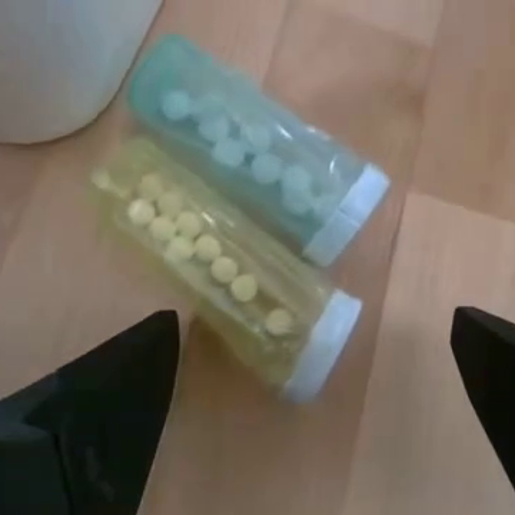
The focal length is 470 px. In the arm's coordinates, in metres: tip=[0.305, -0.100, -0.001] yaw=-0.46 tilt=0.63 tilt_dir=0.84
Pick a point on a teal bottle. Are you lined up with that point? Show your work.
Teal bottle: pixel (251, 143)
Going straight down, the gripper lands at: (324, 337)
Offset right in the image ≈ -0.020 m
Offset up in the image ≈ 0.044 m
Image right, in the arm's axes = (cos(yaw), sin(yaw)) = (cos(-0.46), sin(-0.46)) = (0.896, -0.444)
Image up, in the arm's axes = (-sin(yaw), cos(yaw)) = (0.444, 0.896)
Move = offset right * image right + offset up * image up = -0.020 * (0.896, -0.444) + 0.044 * (0.444, 0.896) = (0.002, 0.048) m
Goal = tip + move = (0.305, -0.100) + (0.002, 0.048) = (0.307, -0.052) m
Distance to move = sqrt(0.002^2 + 0.048^2) = 0.048 m
Lined up (within 0.02 m)? 0.048 >= 0.02, so no
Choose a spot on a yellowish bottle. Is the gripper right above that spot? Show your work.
Yellowish bottle: pixel (231, 265)
Going straight down, the gripper lands at: (324, 337)
Offset right in the image ≈ -0.023 m
Offset up in the image ≈ 0.014 m
Image right, in the arm's axes = (cos(yaw), sin(yaw)) = (cos(-0.46), sin(-0.46)) = (0.896, -0.444)
Image up, in the arm's axes = (-sin(yaw), cos(yaw)) = (0.444, 0.896)
Move = offset right * image right + offset up * image up = -0.023 * (0.896, -0.444) + 0.014 * (0.444, 0.896) = (-0.014, 0.023) m
Goal = tip + move = (0.305, -0.100) + (-0.014, 0.023) = (0.291, -0.077) m
Distance to move = sqrt((-0.014)^2 + 0.023^2) = 0.027 m
Lined up (within 0.02 m)? 0.027 >= 0.02, so no
